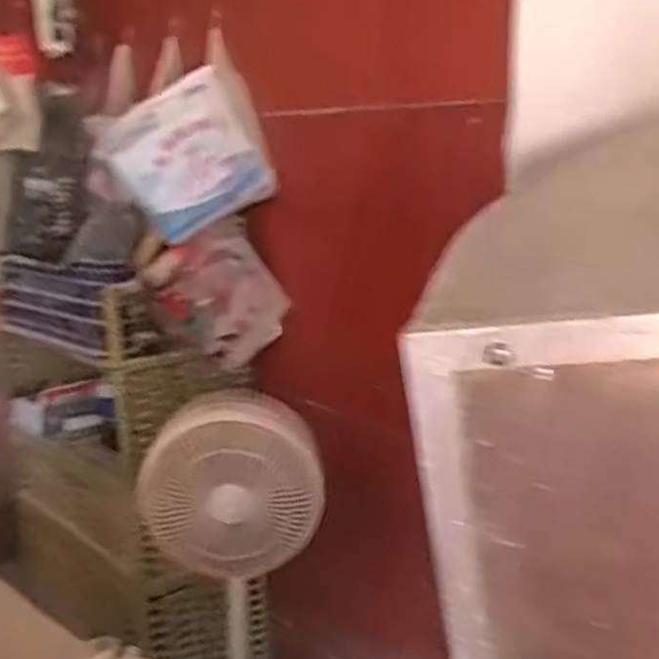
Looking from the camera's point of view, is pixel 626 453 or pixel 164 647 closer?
pixel 626 453

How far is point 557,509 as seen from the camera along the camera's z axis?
45.9 centimetres

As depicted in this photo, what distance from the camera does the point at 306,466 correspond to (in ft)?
3.49

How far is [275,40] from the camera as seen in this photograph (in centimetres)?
122.8

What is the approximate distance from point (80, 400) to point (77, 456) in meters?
0.13

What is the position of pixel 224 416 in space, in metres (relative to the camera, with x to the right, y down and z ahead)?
(-0.140, 0.117, 1.033)

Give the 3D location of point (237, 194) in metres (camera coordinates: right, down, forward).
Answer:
(-0.156, -0.230, 1.309)

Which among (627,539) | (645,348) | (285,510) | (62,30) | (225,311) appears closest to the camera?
(645,348)

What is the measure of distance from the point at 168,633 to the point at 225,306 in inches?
25.17

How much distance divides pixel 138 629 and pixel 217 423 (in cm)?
62.3

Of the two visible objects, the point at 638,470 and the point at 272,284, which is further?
the point at 272,284

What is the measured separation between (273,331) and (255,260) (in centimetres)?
13.4

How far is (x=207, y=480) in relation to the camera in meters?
1.06

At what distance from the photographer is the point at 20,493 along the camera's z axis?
1714mm

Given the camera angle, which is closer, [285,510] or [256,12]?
[285,510]

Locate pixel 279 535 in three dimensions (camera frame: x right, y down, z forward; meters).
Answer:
(-0.071, 0.292, 1.091)

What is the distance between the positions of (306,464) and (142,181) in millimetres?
572

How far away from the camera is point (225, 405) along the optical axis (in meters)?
1.06

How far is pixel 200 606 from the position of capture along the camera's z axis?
4.797 feet

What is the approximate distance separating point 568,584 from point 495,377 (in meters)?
0.15

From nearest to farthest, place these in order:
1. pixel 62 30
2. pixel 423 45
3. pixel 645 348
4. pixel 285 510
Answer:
pixel 645 348 → pixel 285 510 → pixel 423 45 → pixel 62 30

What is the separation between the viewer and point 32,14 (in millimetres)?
1519

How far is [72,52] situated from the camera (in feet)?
4.90
